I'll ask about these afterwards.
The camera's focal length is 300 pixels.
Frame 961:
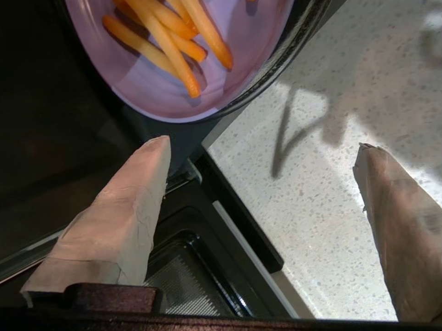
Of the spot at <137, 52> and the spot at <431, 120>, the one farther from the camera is the spot at <137, 52>.
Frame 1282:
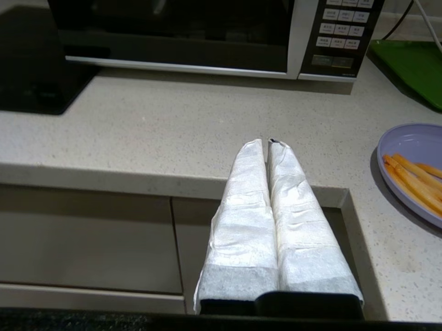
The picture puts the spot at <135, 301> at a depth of 64 centimeters.
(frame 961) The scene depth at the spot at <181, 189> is 31 centimeters.
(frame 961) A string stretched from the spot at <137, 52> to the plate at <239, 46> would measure 10 centimeters.
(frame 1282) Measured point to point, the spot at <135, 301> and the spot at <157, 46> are 52 centimeters apart.
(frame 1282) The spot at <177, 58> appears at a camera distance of 48 centimeters.
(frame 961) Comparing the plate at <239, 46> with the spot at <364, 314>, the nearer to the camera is the plate at <239, 46>.
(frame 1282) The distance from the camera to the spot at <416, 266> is 27 centimeters.
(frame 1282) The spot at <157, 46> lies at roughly 47 centimeters from the camera.
